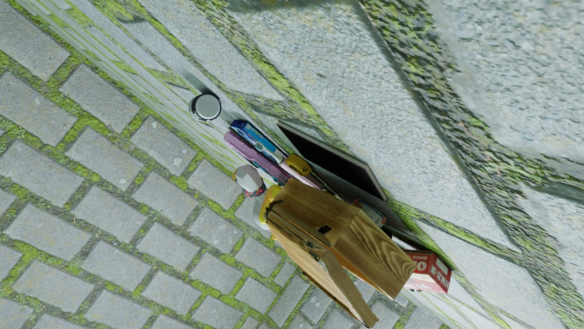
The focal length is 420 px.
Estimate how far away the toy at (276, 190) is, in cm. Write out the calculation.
Edge pixels: (256, 220), (327, 189)
Real span ≈ 20.8 cm
Span in the image = √((327 − 256)² + (220 − 189)²) = 77 px
Distance = focal length × real span ÷ span in the image = 420 × 20.8 ÷ 77 = 113.5 cm
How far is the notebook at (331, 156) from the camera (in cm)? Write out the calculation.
Edge pixels: (277, 123), (386, 201)
Real span ≈ 24.9 cm
Span in the image = √((386 − 277)² + (201 − 123)²) = 134 px
Distance = focal length × real span ÷ span in the image = 420 × 24.9 ÷ 134 = 78.0 cm
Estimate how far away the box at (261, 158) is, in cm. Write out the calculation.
Edge pixels: (225, 132), (287, 181)
Real span ≈ 21.9 cm
Span in the image = √((287 − 225)² + (181 − 132)²) = 79 px
Distance = focal length × real span ÷ span in the image = 420 × 21.9 ÷ 79 = 116.4 cm
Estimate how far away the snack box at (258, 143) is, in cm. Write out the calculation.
Edge pixels: (234, 119), (283, 161)
Real span ≈ 16.0 cm
Span in the image = √((283 − 234)² + (161 − 119)²) = 65 px
Distance = focal length × real span ÷ span in the image = 420 × 16.0 ÷ 65 = 103.4 cm
